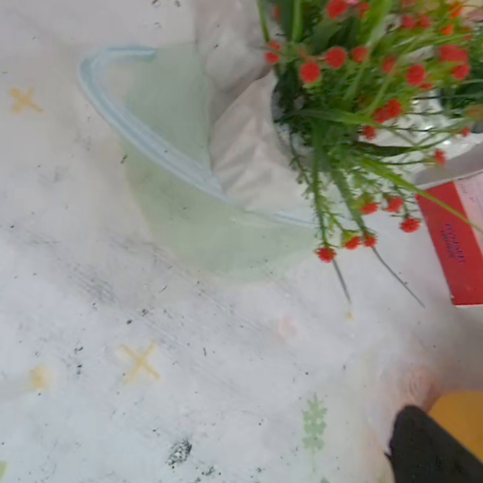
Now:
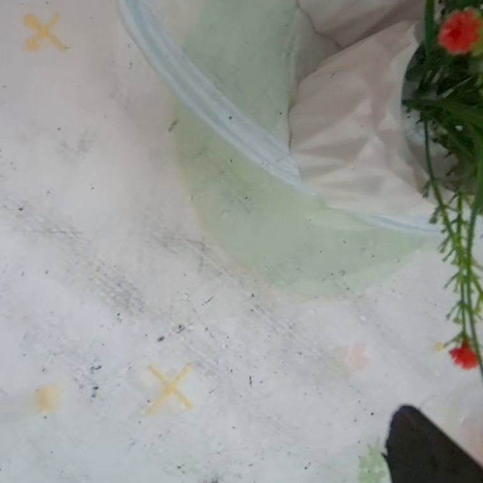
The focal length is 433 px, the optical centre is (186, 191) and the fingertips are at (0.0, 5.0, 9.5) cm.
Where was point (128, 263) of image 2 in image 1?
[98, 263]
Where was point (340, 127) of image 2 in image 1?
[239, 142]
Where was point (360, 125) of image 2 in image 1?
[251, 136]
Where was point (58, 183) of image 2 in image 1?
[40, 206]
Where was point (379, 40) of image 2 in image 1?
[254, 82]
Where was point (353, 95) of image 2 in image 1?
[243, 119]
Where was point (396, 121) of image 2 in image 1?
[270, 127]
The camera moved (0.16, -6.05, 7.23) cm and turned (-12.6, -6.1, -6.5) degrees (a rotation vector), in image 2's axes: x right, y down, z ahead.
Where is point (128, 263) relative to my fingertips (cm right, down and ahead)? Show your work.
Match in image 1: (98, 263)
Lens distortion: small
With the camera's turn undone = (98, 263) rotated by (12.6, 6.1, 6.5) degrees = (144, 159)
Disparity in y = 159 − 263 = -104 px
Pixels from centre = 159 − 191 = -32 px
Depth = (focal length × move down − pixels from centre × move ahead) / disparity = (433 × (-6.05) − (-32) × 7.23) / (-104) = (-2619.65 − (-231.36)) / (-104) = -2388.29 / (-104) = 23.0 cm
Right of the camera ≈ -3.1 cm
Down from the camera ≈ 3.6 cm
From the fingertips = (right, down, depth) − fingertips = (-3.1, 3.6, 23.0) − (0.0, 5.0, 9.5) = (-3.1, -1.4, 13.5) cm
Between the fingers? no
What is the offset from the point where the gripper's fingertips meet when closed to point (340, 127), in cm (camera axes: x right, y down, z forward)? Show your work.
Match in image 1: (239, 142)
Lens distortion: small
With the camera's turn undone = (239, 142) rotated by (12.6, 6.1, 6.5) degrees = (302, 49)
Disparity in y = 49 − 127 = -78 px
Pixels from centre = 49 − 191 = -142 px
Depth = (focal length × move down − pixels from centre × move ahead) / disparity = (433 × (-6.05) − (-142) × 7.23) / (-78) = (-2619.65 − (-1026.66)) / (-78) = -1592.99 / (-78) = 20.4 cm
Right of the camera ≈ 7.3 cm
Down from the camera ≈ -2.8 cm
From the fingertips = (right, down, depth) − fingertips = (7.3, -2.8, 20.4) − (0.0, 5.0, 9.5) = (7.3, -7.8, 10.9) cm
Between the fingers? no
